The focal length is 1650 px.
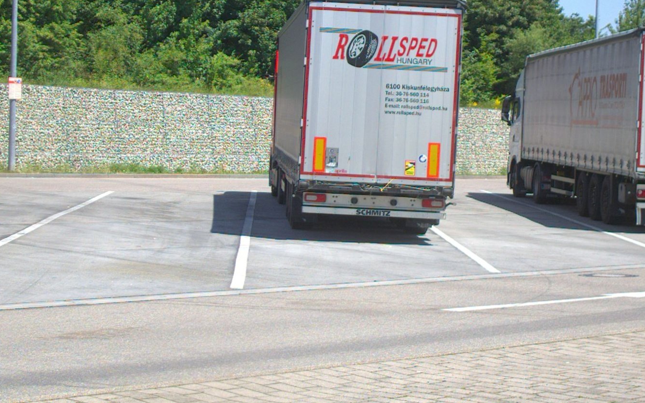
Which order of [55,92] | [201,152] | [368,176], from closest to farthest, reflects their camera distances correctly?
[368,176], [55,92], [201,152]

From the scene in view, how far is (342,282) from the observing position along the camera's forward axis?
2035 cm

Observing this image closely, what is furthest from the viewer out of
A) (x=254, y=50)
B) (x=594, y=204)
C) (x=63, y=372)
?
(x=254, y=50)

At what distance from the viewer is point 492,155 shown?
6474cm

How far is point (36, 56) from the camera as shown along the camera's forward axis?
51865 millimetres

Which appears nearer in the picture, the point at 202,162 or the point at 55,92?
the point at 55,92

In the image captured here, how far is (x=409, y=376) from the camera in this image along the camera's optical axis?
34.0ft

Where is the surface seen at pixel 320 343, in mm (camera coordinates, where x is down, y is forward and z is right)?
(1134, 13224, -14)

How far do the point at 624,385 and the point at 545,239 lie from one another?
19111mm

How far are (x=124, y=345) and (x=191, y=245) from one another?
38.4 feet

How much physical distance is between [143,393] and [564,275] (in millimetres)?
13867

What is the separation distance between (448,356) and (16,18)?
41.2 m

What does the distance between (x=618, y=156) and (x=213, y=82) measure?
80.3 feet

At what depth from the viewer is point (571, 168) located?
41650 mm

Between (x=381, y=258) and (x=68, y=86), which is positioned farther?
(x=68, y=86)

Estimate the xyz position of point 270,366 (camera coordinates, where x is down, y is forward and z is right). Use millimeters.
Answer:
(1163, 11693, -372)

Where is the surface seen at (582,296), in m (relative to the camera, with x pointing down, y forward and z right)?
(1.07, 18.75, 2.94)

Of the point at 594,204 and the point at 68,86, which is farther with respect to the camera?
the point at 68,86

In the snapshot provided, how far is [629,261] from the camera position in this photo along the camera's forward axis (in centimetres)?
2531

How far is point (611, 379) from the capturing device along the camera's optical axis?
10.5m

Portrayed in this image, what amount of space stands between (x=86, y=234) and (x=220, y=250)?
9.34 ft

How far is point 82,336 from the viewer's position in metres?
13.7

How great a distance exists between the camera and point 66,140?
49700 mm
